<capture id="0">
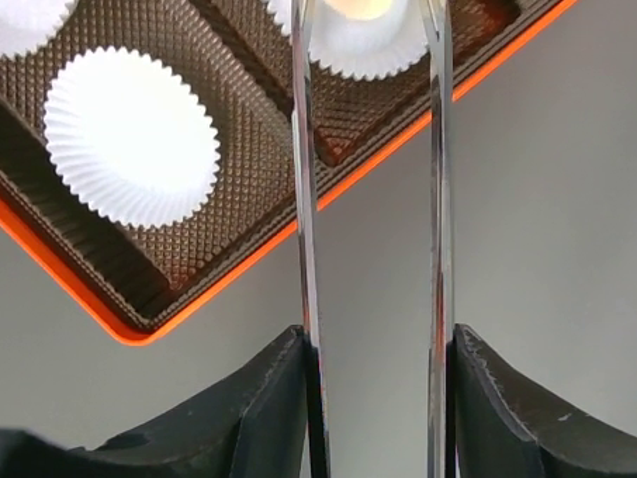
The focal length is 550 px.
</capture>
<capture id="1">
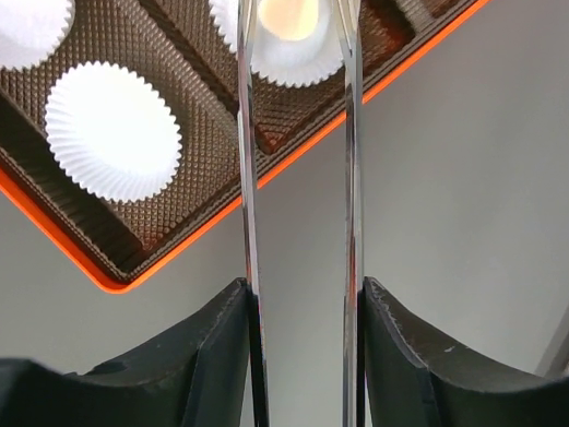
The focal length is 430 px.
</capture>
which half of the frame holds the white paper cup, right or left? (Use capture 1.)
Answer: left
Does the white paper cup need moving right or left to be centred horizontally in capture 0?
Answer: right
